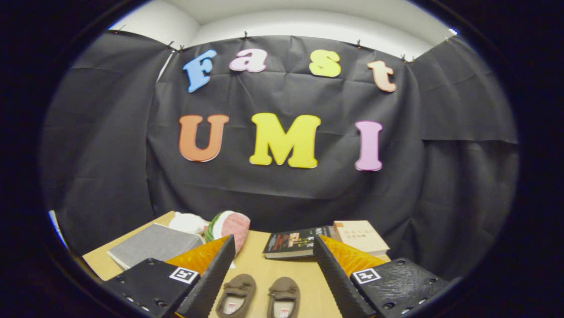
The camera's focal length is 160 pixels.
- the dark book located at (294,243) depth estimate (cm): 53.4
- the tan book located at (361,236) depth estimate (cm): 49.2
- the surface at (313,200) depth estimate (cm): 82.3
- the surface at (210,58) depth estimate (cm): 81.8
